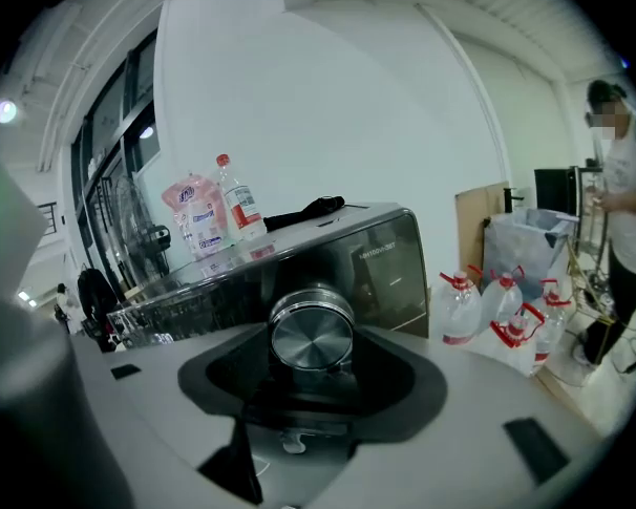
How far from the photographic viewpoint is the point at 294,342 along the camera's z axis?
0.324ft

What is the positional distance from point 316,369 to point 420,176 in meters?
1.011

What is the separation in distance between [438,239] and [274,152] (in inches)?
42.77

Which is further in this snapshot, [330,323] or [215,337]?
[330,323]

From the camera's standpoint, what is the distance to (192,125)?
644 millimetres

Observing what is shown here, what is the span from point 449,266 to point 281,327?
4.073 ft

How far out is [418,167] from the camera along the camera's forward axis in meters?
0.732

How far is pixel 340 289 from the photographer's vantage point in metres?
0.112

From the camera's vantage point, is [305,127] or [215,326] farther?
[305,127]

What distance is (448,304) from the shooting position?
0.665m

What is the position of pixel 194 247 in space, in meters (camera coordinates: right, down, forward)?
(-0.361, -0.019, 0.390)

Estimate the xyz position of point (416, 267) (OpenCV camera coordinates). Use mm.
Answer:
(76, 10, 112)

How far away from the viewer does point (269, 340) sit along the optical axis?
0.320 feet

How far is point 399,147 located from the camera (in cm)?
70.1

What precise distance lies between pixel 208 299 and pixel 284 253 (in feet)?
0.248

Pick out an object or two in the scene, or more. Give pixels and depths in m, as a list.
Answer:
- washing machine (385,268): 0.111 m
- dial (312,338): 0.099 m

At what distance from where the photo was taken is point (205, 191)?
36.8cm
